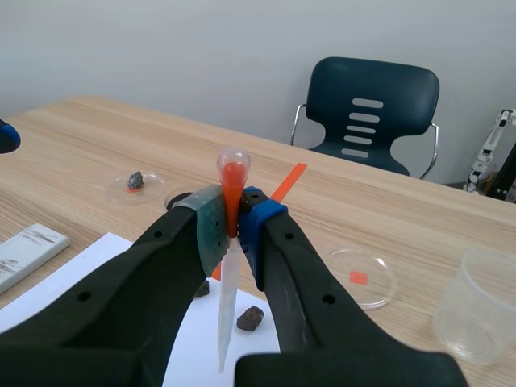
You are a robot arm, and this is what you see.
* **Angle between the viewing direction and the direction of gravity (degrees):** 55°
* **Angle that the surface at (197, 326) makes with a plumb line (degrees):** 89°
